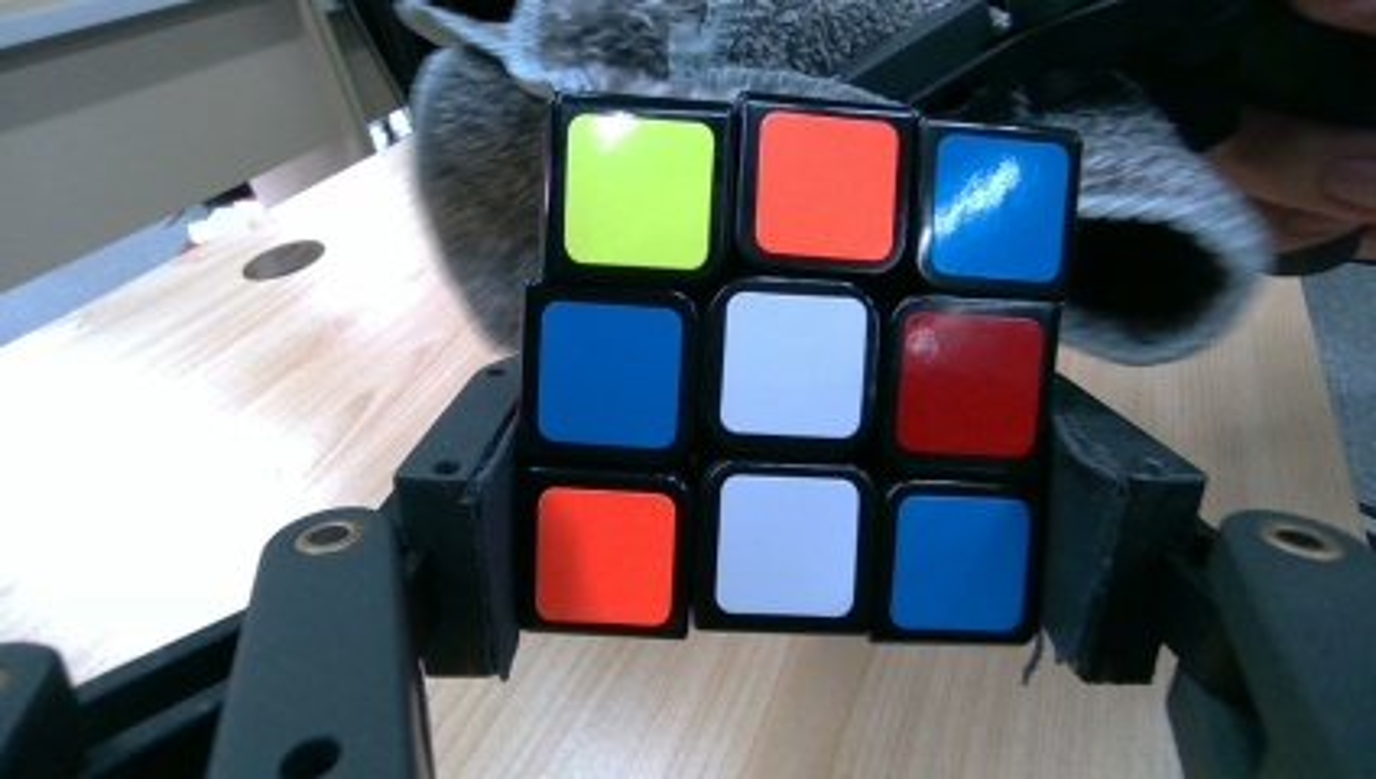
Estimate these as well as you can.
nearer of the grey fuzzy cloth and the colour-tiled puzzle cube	colour-tiled puzzle cube
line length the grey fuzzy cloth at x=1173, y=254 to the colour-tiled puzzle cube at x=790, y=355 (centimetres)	9.7
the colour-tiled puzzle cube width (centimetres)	6.0
